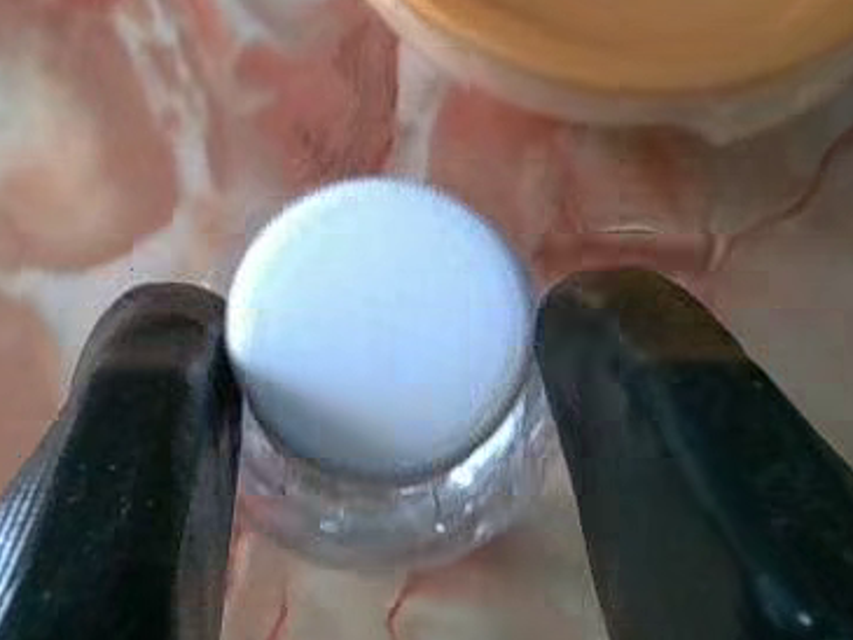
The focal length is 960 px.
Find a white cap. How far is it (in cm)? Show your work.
Position in the image: (379, 307)
Endpoints: (227, 331), (529, 331)
Apparent size = 529 - 227 = 302 px
Physical size ~ 3.0 cm
Depth = focal length * physical size / apparent size = 960 * 3.0 / 302 = 9.5 cm
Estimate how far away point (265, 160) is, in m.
0.231
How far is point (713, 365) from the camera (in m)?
0.078
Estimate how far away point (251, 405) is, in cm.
9.3
